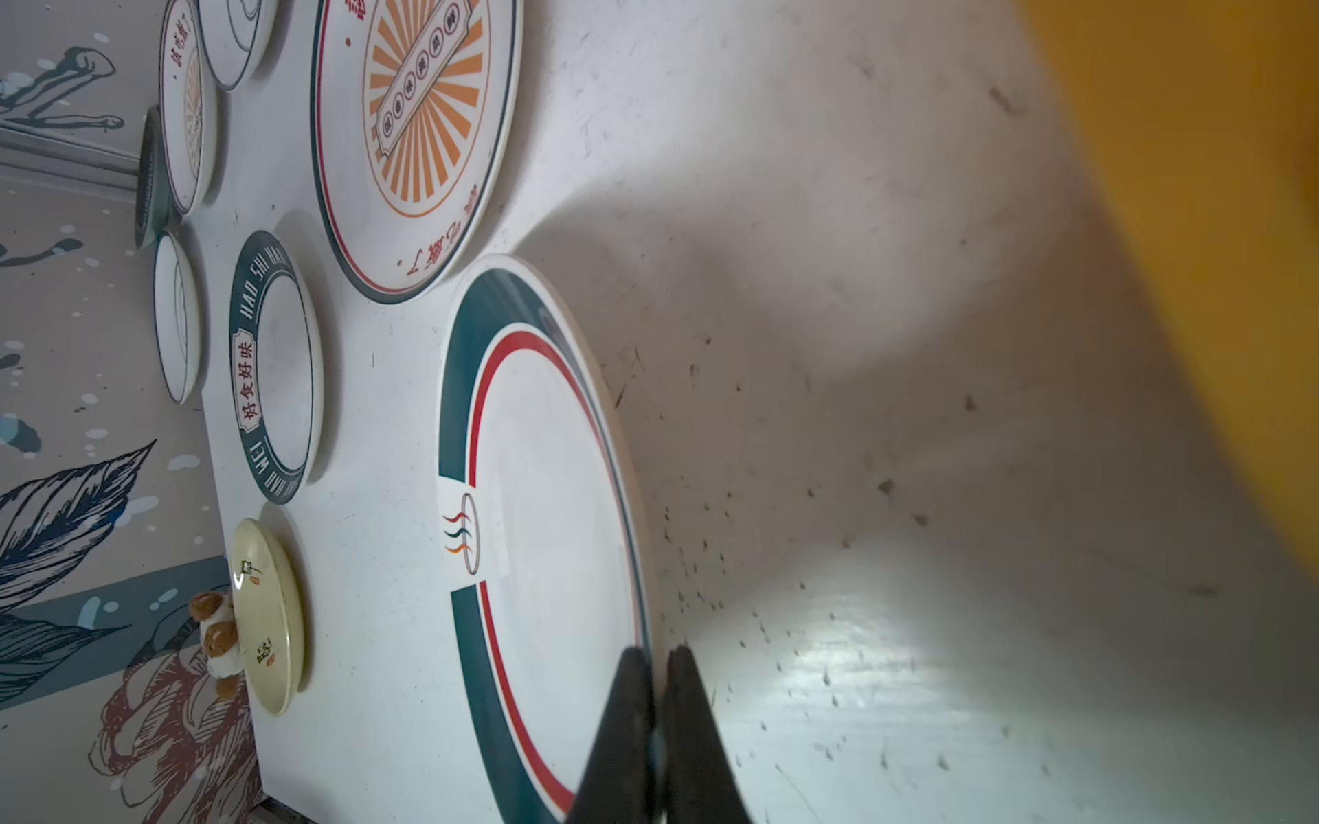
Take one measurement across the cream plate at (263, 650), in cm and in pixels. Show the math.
Real size ≈ 14.6 cm
Edge pixels: (255, 521), (282, 713)
Size in pixels = sqrt((282 - 255)^2 + (713 - 521)^2) = 194 px
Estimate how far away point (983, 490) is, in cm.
10.0
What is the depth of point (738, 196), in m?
0.128
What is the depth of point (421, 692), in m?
0.262
